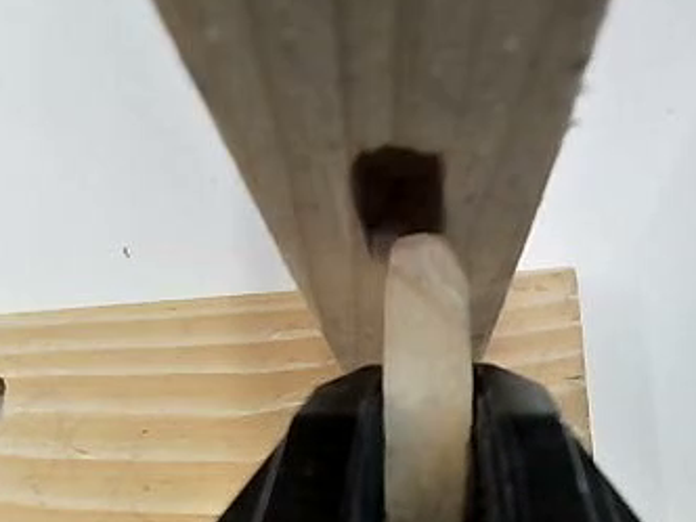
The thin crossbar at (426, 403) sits 74mm from the camera.
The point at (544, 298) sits 135mm from the camera.
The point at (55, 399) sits 166mm from the camera.
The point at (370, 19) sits 61mm from the camera.
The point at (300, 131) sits 71mm from the camera.
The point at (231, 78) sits 66mm from the camera.
